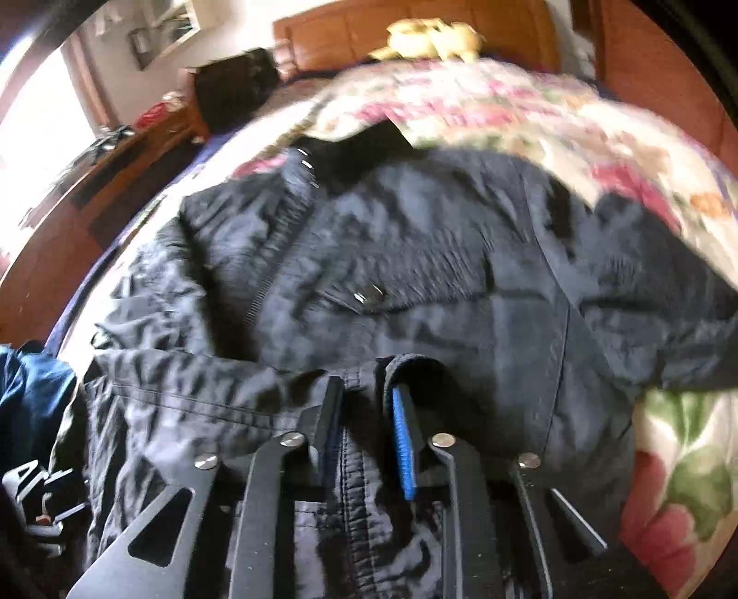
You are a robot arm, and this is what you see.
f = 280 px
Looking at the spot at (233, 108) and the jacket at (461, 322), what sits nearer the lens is the jacket at (461, 322).
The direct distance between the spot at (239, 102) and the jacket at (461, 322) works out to 131 centimeters.
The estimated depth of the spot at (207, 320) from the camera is 15 centimeters.
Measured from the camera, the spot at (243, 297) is 19 centimeters away.
